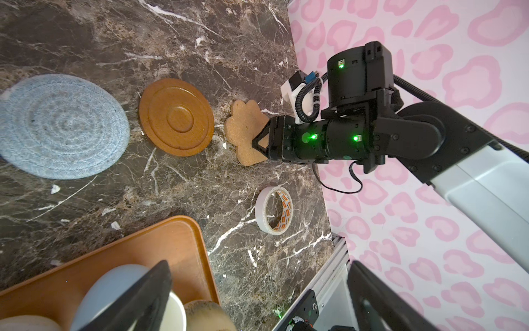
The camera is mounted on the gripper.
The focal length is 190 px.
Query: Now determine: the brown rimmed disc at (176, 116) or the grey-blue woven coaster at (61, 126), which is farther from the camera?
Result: brown rimmed disc
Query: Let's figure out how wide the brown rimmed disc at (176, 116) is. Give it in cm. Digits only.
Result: 10.7
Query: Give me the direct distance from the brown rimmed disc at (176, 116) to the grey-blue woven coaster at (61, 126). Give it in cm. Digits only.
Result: 12.3
